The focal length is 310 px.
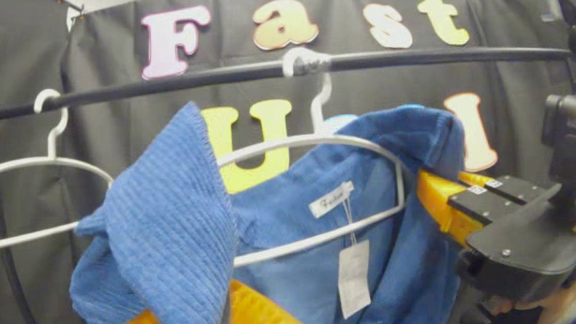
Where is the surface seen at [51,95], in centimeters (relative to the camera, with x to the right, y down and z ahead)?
(-28.1, -8.7, 26.9)

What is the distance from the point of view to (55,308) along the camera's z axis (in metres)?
0.687

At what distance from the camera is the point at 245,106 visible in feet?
3.011

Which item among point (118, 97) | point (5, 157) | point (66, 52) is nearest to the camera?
point (118, 97)

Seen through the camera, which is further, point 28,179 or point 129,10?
point 129,10

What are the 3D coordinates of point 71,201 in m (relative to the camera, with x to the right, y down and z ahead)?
(-0.737, 0.187, 0.842)

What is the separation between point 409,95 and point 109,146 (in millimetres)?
1005

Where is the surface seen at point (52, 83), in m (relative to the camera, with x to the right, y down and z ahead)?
(-0.878, -0.325, 0.839)

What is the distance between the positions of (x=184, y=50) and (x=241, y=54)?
20.9 cm

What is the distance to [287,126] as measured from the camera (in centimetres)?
89.5

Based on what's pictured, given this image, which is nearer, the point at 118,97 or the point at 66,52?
the point at 118,97

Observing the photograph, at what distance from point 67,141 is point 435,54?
3.647 feet

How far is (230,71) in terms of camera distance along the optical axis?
0.279 meters

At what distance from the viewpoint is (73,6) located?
3.155ft

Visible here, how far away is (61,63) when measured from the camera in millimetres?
890

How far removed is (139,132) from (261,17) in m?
0.657

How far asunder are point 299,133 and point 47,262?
0.962m

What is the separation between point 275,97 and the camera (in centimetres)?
91.9

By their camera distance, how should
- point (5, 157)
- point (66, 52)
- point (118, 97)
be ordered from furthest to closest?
point (66, 52) → point (5, 157) → point (118, 97)

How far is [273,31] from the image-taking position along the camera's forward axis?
0.977 metres

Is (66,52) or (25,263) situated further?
(66,52)

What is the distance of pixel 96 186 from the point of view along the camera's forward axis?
848mm

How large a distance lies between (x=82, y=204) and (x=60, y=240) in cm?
17.6
